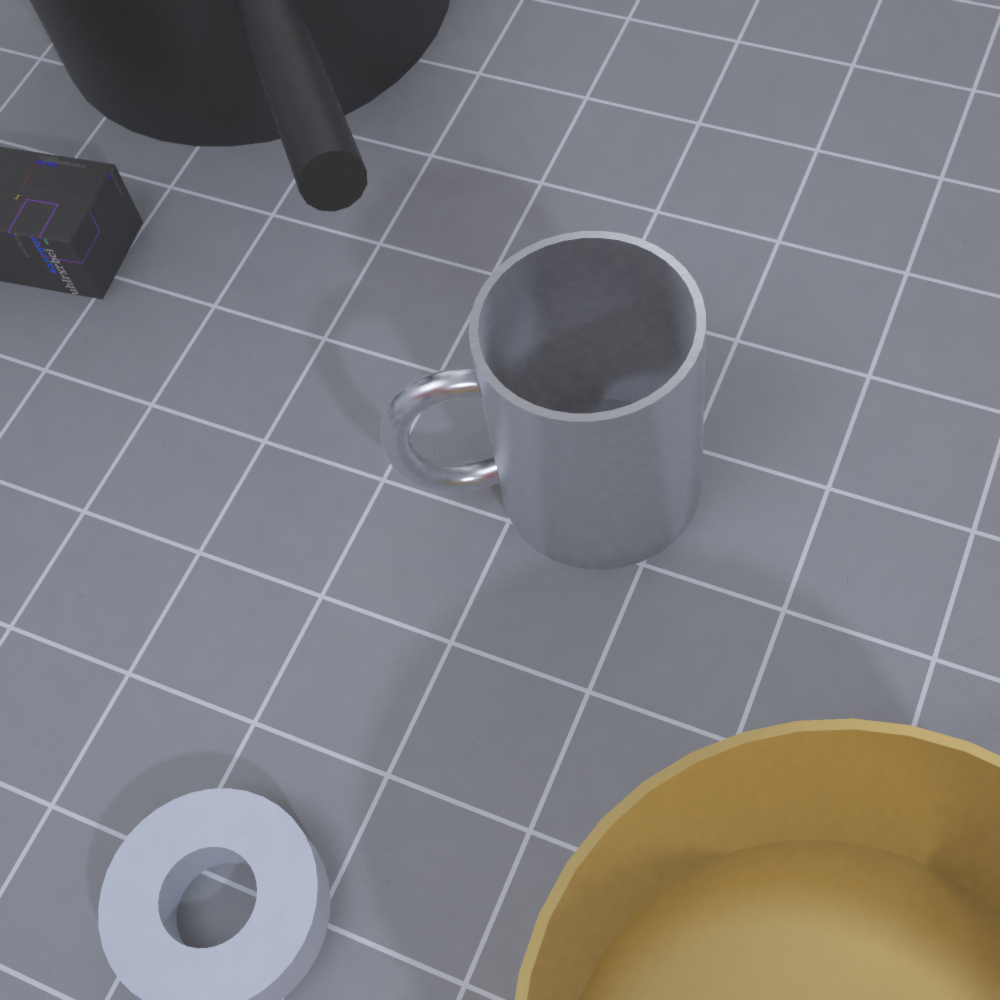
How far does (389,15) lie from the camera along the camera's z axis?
24.26 inches

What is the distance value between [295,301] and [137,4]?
13.4cm

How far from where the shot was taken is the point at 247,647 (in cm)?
50.9

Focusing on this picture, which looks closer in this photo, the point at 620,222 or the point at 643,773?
the point at 643,773

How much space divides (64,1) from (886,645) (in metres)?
0.418

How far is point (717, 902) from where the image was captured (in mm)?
442

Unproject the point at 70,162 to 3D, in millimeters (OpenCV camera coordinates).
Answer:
(-180, -142, 590)

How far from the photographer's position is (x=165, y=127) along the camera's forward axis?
2.080 ft

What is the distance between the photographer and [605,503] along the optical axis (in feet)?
1.535

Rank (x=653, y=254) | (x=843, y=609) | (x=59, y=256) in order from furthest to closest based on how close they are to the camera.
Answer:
(x=59, y=256)
(x=843, y=609)
(x=653, y=254)

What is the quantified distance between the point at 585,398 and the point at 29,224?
23.9 centimetres

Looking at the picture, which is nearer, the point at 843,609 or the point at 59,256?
the point at 843,609

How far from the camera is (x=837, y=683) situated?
0.478 meters

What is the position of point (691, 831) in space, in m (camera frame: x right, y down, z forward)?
(0.057, 0.098, 0.416)

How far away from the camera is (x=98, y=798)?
486mm

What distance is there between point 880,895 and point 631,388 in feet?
0.662

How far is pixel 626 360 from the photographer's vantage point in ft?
1.694

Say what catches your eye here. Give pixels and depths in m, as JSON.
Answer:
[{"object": "mug", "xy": [578, 357], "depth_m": 0.517}]
